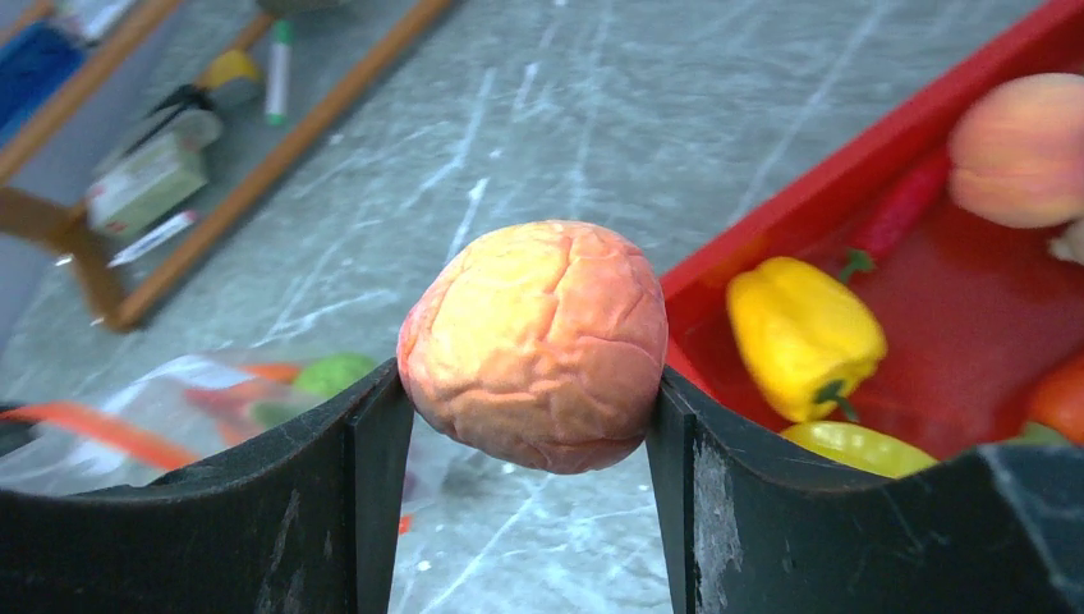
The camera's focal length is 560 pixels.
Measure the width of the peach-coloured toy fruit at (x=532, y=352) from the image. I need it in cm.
5.9 cm.
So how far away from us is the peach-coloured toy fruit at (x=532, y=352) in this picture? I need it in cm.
11.2 cm.
